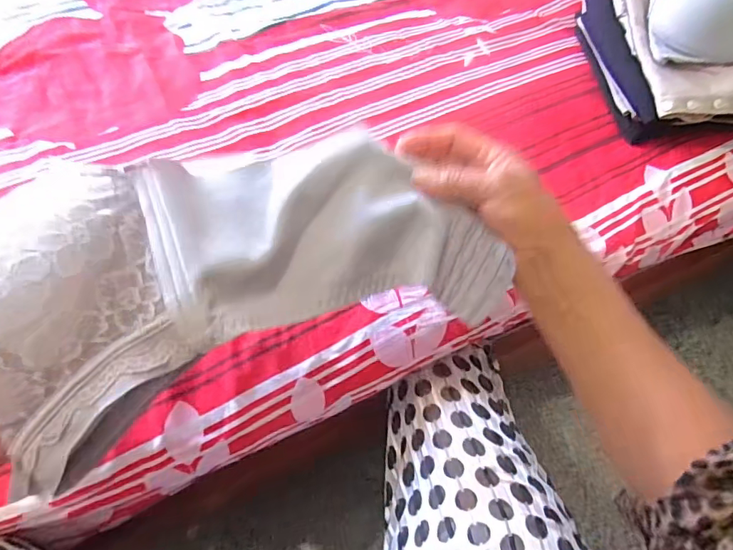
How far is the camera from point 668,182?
58.0 cm

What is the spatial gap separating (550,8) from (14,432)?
845 millimetres

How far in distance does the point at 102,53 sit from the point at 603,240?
0.71 metres

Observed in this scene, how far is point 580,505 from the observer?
828mm

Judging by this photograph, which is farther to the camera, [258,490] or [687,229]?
[258,490]

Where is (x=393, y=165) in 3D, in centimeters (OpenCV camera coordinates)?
(2.0, -7.8, 34.5)

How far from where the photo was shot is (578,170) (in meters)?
0.60

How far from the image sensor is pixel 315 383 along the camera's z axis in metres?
0.48

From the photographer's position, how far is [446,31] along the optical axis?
724 mm

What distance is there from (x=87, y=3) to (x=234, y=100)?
1.033ft

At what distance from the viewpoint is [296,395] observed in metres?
0.47

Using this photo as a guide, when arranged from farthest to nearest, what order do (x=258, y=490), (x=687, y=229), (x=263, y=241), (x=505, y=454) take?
(x=258, y=490)
(x=687, y=229)
(x=505, y=454)
(x=263, y=241)

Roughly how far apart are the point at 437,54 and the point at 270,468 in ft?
2.39

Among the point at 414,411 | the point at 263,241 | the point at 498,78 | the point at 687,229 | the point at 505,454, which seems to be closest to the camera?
the point at 263,241

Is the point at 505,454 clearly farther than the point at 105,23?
No

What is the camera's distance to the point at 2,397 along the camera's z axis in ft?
0.82

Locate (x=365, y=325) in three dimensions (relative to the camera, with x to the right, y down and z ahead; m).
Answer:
(-0.001, 0.052, 0.501)

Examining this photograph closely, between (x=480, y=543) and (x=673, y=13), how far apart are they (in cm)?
65.0

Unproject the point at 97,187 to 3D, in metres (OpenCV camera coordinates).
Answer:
(-0.158, -0.052, 0.294)

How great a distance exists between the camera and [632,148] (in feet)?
1.99

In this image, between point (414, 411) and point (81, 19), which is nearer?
point (414, 411)

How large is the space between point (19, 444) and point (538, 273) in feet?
1.05

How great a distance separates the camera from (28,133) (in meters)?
0.60
